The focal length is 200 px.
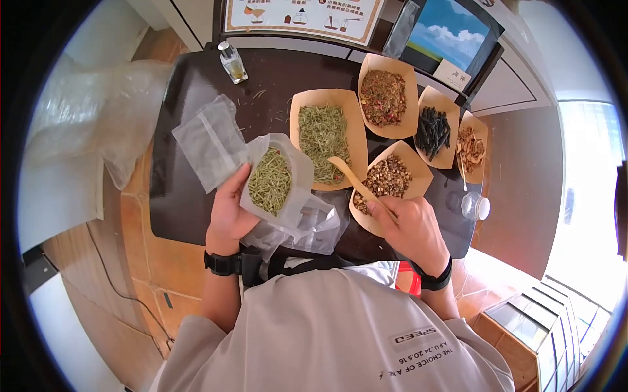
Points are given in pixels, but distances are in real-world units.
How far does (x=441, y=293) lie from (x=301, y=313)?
21.0 centimetres

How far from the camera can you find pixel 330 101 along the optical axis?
315 mm

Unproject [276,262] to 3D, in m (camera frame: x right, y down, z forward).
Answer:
(-0.094, 0.103, 0.386)

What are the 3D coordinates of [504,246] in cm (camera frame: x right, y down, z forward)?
(147.2, 28.3, 110.5)

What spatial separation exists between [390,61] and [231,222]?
41.3 cm

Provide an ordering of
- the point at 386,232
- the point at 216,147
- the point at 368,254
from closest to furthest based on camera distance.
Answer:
the point at 386,232 → the point at 216,147 → the point at 368,254

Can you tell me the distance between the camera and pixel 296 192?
259 mm

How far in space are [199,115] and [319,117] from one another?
0.222m

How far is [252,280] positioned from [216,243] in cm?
9.1

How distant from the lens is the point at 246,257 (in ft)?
1.005

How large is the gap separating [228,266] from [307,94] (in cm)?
30.9

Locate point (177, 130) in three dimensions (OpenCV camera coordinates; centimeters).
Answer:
(-26.7, -14.7, 27.3)

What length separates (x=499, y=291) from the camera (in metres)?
1.620

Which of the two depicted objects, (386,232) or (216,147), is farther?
(216,147)

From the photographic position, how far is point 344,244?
1.259 feet

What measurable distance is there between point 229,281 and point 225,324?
82mm

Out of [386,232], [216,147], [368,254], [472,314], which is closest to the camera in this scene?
[386,232]

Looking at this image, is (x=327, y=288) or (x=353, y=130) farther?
(x=353, y=130)

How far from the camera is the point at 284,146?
0.254 m

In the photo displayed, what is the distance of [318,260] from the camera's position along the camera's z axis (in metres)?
0.365

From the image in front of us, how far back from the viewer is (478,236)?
1.288 metres

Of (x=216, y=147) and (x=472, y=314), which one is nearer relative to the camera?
(x=216, y=147)

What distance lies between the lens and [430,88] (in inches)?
12.78
